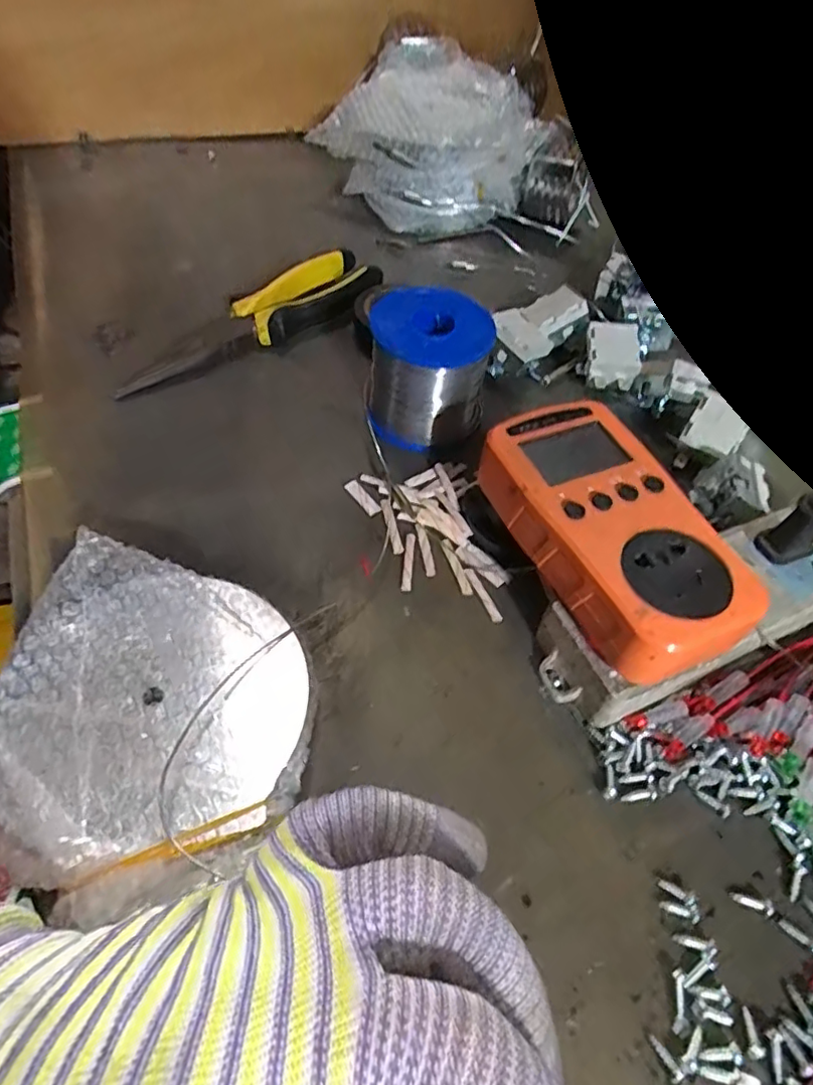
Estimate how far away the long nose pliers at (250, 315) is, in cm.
39.7
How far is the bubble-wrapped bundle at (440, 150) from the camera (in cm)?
51.8
